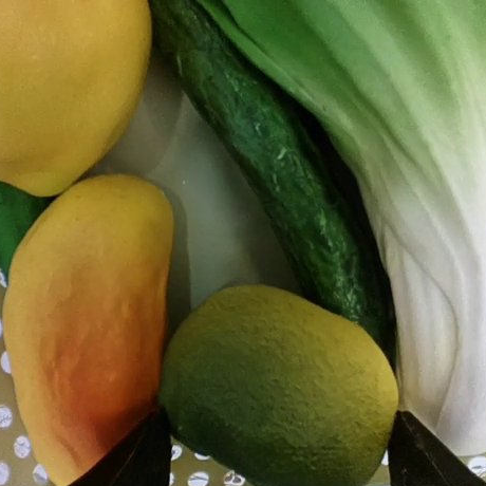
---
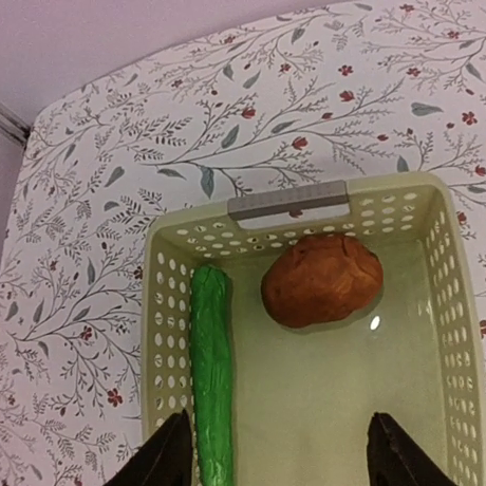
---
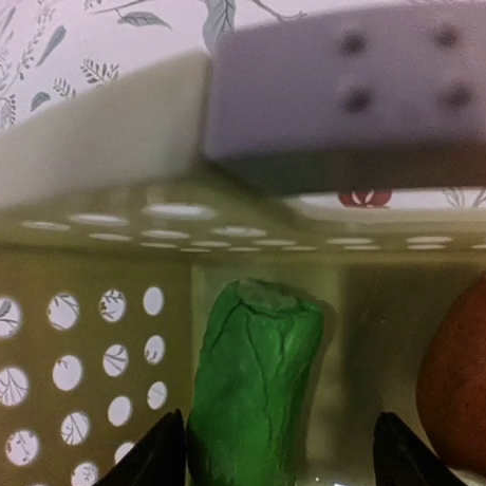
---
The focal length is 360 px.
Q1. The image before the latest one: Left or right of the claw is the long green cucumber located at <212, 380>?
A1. Left

